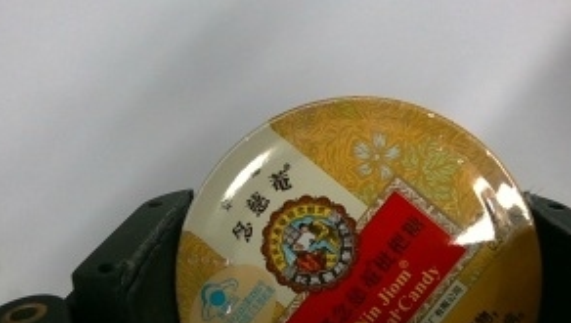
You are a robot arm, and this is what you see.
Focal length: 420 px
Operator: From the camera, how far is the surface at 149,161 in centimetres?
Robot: ~19.9cm
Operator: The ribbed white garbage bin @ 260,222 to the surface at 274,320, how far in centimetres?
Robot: The camera can't see the ribbed white garbage bin from here.
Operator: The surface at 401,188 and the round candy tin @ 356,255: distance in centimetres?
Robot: ~1.3cm
